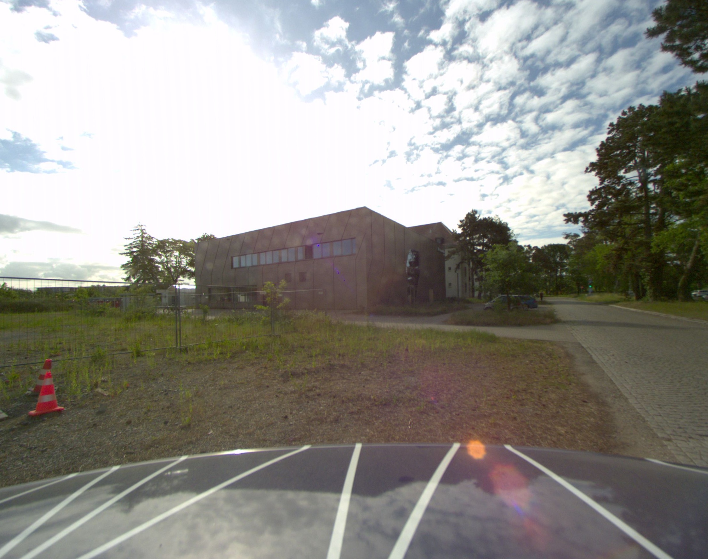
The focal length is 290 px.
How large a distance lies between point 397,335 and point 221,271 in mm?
36583

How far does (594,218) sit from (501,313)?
21.4 meters

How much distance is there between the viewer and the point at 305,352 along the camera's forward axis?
29.1ft

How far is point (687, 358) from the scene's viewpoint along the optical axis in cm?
648

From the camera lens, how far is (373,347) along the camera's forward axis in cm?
906

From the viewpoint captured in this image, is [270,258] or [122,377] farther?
[270,258]

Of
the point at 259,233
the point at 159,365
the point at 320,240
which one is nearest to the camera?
the point at 159,365

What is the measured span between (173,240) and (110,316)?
2365 inches

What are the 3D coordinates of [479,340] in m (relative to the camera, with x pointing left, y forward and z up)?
(-4.25, 9.62, -2.07)

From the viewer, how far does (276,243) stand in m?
35.0

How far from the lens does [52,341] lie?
1193cm

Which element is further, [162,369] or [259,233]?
[259,233]

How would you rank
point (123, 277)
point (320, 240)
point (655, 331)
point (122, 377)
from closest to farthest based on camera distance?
point (122, 377) → point (655, 331) → point (320, 240) → point (123, 277)

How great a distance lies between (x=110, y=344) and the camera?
1040cm

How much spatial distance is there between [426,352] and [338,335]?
16.0 ft

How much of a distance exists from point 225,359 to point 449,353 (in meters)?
6.14

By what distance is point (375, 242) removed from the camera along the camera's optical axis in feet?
97.6

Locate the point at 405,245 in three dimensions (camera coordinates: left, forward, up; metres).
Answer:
(-6.45, 36.24, 4.14)

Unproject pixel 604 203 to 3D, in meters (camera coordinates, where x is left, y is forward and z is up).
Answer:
(-25.02, 29.09, 7.52)

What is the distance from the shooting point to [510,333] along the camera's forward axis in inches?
445

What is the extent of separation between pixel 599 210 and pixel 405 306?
21.0 m

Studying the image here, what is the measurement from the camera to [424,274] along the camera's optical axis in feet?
136

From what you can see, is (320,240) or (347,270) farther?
(320,240)
